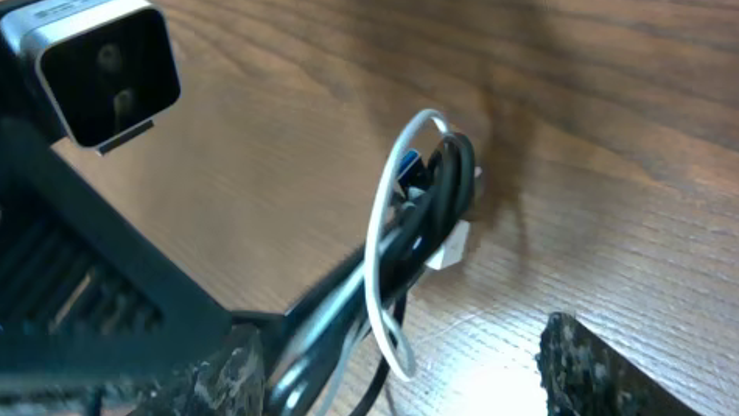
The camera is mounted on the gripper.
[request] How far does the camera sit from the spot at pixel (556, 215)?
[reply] 21.1 centimeters.
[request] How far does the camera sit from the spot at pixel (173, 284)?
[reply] 12.0 centimeters.
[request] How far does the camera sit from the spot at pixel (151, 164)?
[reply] 41.1 centimeters.
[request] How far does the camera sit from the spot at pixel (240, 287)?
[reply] 33.5 centimeters.
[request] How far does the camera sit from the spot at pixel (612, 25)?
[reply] 20.0 centimeters.
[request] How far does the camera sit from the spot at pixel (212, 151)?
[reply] 36.2 centimeters.
